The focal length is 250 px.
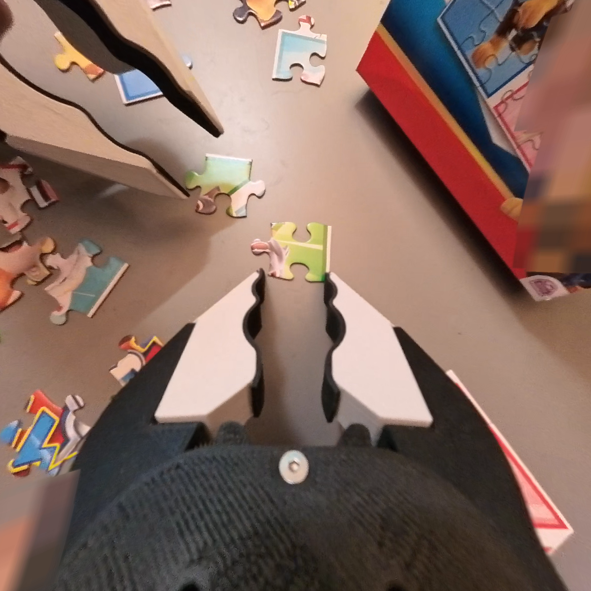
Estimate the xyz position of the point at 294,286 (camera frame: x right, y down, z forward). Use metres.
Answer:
(0.000, -0.006, 0.157)

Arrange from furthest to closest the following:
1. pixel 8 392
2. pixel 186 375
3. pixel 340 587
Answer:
pixel 8 392 > pixel 186 375 > pixel 340 587

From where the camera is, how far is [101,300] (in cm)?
15.0

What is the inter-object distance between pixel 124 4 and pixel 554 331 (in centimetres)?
27.5

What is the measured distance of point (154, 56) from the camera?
102mm

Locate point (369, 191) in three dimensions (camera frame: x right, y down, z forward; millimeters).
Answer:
(49, -69, 165)

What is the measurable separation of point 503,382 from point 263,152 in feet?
0.699

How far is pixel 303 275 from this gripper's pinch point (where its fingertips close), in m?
0.008

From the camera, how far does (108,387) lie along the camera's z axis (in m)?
0.146

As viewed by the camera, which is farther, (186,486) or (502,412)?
(502,412)

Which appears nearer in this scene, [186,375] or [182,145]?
[186,375]

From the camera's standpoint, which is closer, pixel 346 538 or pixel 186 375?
pixel 346 538

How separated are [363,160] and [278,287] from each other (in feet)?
0.338

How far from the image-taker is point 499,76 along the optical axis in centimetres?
11.2

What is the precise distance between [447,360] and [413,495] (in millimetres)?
132

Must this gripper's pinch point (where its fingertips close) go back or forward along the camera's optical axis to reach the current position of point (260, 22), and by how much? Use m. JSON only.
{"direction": "forward", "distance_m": 0.019}

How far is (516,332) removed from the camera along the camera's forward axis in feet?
0.522

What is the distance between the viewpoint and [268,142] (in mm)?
165

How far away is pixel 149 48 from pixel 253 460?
0.151 m

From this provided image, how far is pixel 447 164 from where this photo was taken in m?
0.144

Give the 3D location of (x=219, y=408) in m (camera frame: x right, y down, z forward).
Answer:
(-0.020, 0.030, 0.064)

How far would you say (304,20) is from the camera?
17.3cm

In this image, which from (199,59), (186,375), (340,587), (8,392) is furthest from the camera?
(199,59)

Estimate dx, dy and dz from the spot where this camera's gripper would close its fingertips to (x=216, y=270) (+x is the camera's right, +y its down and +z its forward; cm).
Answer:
(-5.0, -0.2, 0.3)

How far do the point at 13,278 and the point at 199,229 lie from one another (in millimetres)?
113

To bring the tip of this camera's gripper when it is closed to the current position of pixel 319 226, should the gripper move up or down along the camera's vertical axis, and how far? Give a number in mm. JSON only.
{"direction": "up", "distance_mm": 30}

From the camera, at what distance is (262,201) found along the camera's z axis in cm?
16.1
